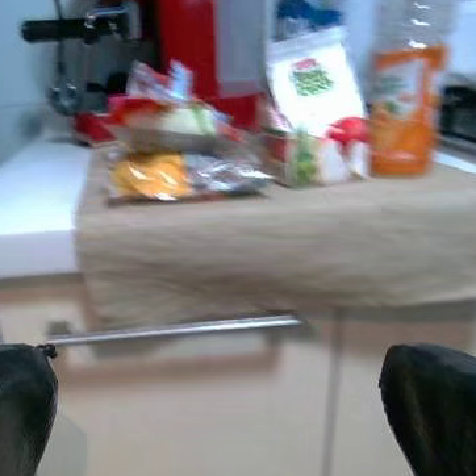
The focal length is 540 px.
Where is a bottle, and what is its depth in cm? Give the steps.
Position in the image: (414, 20)
Endpoints: (374, 79), (440, 88)
Apparent span = sqrt((440 - 374)**2 + (88 - 79)**2) = 67 px
Real span ~ 5.0 cm
Depth = focal length * real span / apparent span = 540 * 5.0 / 67 = 40.3 cm
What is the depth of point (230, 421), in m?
0.483
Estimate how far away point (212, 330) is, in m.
0.420
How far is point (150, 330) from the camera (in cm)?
41.8
